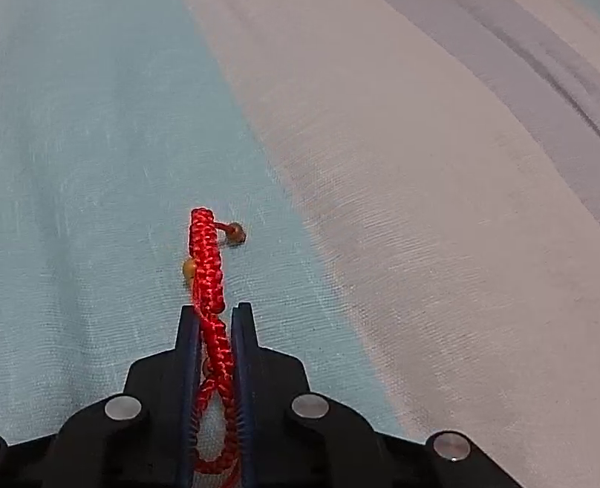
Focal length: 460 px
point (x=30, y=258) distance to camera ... 15 centimeters
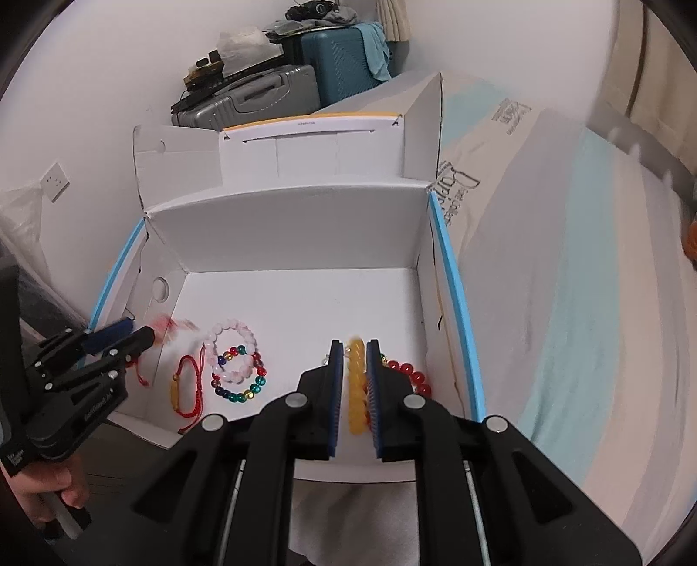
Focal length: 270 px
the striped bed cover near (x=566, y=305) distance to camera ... 28 centimeters
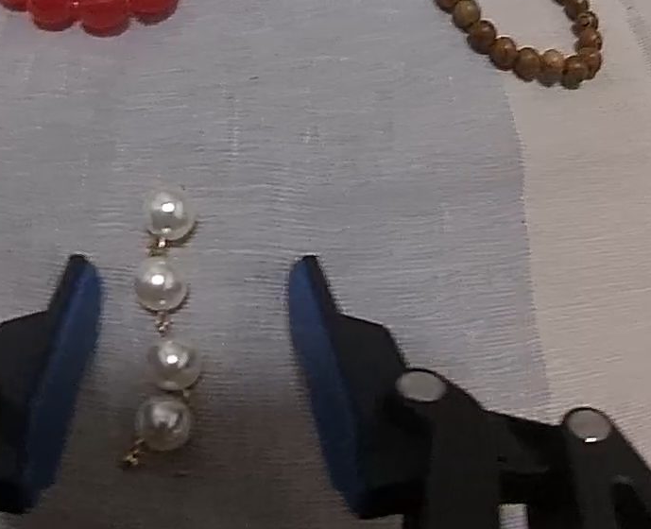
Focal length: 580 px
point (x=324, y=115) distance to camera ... 14 centimeters
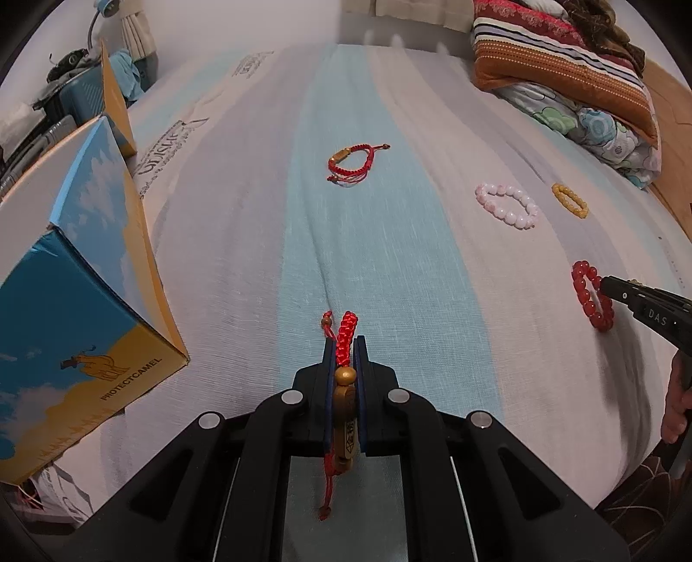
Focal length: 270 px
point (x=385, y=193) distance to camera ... 23 centimeters
